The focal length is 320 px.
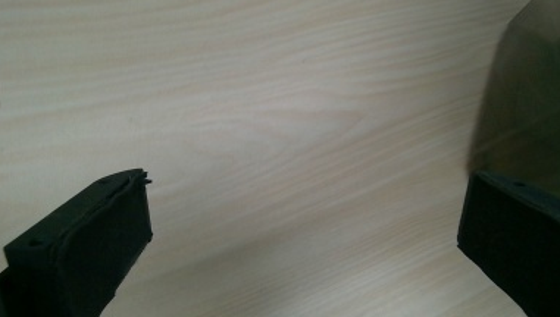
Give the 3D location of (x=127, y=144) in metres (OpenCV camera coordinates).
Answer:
(-0.087, -0.008, 0.179)

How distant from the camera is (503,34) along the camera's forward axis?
0.29 meters

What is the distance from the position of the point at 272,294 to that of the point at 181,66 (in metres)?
0.15

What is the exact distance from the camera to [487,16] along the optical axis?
0.30 metres

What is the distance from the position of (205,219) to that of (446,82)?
21.2 cm

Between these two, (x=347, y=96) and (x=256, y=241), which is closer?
(x=256, y=241)

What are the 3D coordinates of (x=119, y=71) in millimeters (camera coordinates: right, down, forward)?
(-98, -53, 194)

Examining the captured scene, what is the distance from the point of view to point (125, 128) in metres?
0.18

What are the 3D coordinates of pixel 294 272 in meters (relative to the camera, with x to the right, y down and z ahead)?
(0.008, 0.063, 0.174)

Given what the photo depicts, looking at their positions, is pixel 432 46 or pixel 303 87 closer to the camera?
pixel 303 87

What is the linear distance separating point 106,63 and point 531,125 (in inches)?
12.49

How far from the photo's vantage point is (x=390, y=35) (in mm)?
260

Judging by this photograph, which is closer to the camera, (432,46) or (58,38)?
(58,38)

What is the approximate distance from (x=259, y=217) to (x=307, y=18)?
16.0cm

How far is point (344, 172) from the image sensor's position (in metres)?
0.20

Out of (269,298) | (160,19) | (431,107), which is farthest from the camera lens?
(431,107)

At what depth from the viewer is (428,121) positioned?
0.24 meters

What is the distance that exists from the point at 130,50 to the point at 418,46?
218 millimetres

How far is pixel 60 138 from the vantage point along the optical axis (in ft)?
0.57

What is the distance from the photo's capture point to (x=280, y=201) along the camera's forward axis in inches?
7.37

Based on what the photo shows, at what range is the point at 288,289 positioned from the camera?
17.0 cm

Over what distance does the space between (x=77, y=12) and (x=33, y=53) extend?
38 mm

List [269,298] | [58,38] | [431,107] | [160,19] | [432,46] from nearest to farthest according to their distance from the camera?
[269,298] → [58,38] → [160,19] → [431,107] → [432,46]
